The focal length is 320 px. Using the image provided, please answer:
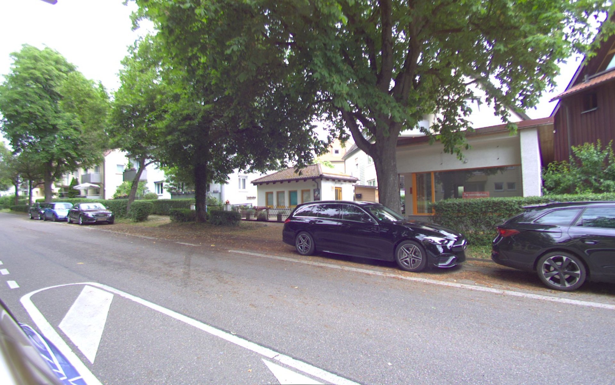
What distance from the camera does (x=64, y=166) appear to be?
34661 millimetres

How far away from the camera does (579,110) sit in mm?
13402

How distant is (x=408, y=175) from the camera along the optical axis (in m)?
16.4

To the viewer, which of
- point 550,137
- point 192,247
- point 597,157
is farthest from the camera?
point 550,137

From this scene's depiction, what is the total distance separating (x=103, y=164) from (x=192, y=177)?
111 feet

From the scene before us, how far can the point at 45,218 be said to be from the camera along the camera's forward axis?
2462cm

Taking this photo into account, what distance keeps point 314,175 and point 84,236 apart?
12.9 m

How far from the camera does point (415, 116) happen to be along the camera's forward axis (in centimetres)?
923

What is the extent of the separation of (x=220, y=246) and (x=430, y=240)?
660cm

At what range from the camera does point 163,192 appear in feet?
109

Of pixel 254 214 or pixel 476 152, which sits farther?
pixel 254 214

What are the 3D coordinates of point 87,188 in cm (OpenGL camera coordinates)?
(-2910, 36, -4325)

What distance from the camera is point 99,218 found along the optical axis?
64.6ft

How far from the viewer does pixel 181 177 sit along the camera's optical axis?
1956 cm

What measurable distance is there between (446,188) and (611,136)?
7381mm

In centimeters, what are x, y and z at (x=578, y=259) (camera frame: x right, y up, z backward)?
(438, -105, -507)

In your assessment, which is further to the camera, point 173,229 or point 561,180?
point 173,229

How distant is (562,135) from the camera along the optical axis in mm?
15604

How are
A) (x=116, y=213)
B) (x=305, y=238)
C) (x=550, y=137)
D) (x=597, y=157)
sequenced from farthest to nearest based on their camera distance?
(x=116, y=213) > (x=550, y=137) > (x=597, y=157) > (x=305, y=238)

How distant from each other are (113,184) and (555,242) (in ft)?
159

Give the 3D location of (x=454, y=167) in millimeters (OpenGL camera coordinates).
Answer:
(6497, 1005, -13716)

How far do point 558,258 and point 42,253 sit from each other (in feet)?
40.4

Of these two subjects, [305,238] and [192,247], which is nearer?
[305,238]
